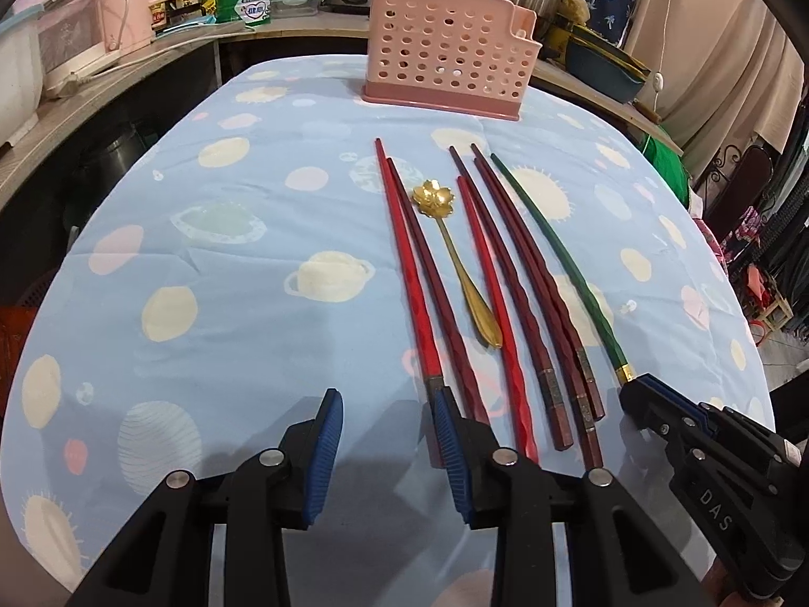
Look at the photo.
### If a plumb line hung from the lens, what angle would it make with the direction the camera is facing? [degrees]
34°

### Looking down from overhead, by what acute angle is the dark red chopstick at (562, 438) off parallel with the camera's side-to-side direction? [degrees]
73°

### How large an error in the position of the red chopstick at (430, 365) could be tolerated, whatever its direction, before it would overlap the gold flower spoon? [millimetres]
12 mm

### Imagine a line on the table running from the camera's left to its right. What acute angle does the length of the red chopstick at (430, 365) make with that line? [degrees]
78°

